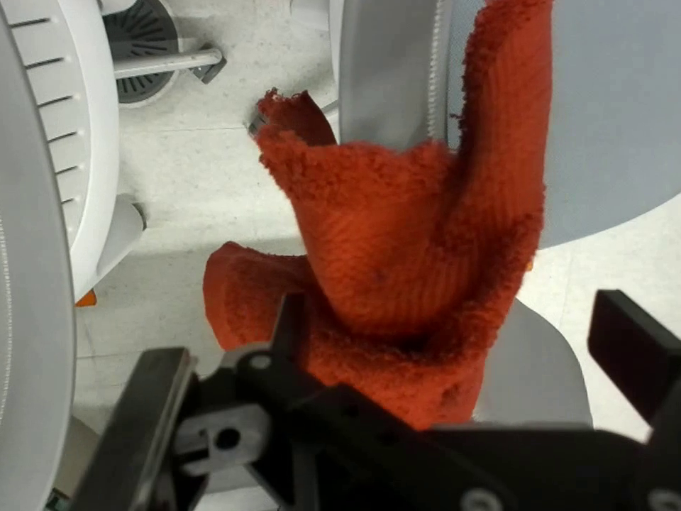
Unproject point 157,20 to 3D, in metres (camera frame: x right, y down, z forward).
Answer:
(-0.348, -0.449, 1.007)

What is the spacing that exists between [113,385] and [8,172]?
3.869 feet

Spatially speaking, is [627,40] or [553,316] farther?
[553,316]

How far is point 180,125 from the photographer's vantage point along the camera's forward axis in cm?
107.9

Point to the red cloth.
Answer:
[396, 277]

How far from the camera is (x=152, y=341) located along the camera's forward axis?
1.259 m

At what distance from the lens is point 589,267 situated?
1.336 m

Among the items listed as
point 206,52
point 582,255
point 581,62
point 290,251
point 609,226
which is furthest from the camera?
point 582,255

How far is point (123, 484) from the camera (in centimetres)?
8.0

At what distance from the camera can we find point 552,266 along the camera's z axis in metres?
1.311

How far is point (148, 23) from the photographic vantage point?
1.007 meters

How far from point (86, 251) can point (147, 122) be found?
0.465 meters

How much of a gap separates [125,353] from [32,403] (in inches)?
41.25

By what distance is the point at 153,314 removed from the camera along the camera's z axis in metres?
1.234

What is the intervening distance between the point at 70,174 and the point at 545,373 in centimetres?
56.3

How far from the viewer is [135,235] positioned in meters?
0.940

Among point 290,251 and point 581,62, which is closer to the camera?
point 581,62

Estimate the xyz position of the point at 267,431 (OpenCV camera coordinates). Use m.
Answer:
(-0.015, 0.036, 0.107)
